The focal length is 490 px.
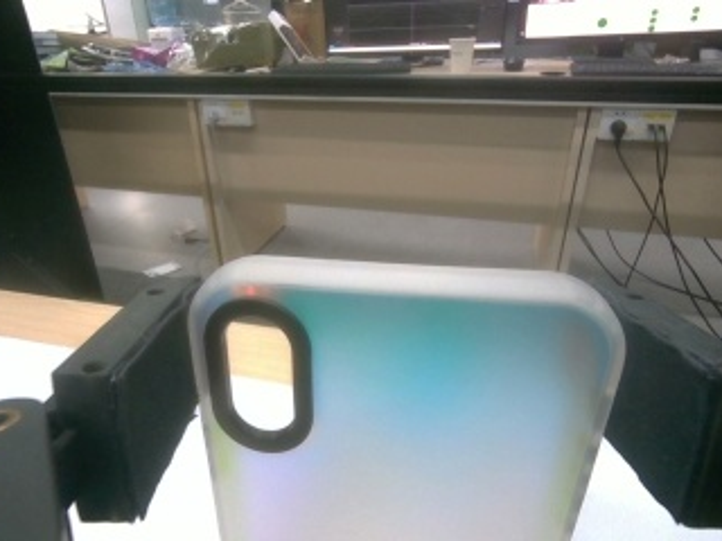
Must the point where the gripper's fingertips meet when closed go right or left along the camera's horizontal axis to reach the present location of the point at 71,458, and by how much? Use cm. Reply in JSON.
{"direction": "left", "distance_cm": 4.5}

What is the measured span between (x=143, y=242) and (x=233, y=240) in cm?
60.0

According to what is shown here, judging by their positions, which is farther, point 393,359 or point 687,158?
point 687,158

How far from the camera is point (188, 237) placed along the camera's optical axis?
89.01 inches

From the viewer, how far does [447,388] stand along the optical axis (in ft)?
0.262

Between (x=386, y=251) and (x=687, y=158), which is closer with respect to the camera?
(x=687, y=158)

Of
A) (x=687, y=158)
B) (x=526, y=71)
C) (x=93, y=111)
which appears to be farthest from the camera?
(x=93, y=111)

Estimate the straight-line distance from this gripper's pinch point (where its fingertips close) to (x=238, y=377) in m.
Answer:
0.304

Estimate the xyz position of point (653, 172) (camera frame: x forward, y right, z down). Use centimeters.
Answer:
(135.0, 78.7, -26.5)

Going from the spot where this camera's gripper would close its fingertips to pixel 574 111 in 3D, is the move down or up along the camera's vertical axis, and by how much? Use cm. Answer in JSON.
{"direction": "up", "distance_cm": 44.4}

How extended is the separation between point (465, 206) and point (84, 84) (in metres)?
1.119

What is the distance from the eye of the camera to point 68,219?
134.6 centimetres

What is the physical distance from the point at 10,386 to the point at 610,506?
43.9 cm

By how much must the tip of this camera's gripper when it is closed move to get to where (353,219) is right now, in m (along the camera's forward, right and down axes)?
(2.333, -0.045, -0.261)

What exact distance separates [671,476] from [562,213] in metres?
1.548

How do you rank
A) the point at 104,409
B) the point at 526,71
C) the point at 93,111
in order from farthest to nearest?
the point at 93,111
the point at 526,71
the point at 104,409

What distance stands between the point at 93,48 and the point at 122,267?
84.5 centimetres

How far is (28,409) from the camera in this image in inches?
2.52

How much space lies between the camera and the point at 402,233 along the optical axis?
2314mm

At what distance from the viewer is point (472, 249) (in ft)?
7.020

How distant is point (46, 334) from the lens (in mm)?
467

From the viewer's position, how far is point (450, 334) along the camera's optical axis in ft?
0.251

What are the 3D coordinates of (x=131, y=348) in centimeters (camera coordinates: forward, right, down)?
(7.3, -3.5, 1.2)

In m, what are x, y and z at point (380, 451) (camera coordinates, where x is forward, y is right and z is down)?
(0.085, 0.003, 0.032)

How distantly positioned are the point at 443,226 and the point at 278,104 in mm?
1100

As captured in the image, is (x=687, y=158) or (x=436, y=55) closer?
(x=687, y=158)

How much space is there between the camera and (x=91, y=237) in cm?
227.8
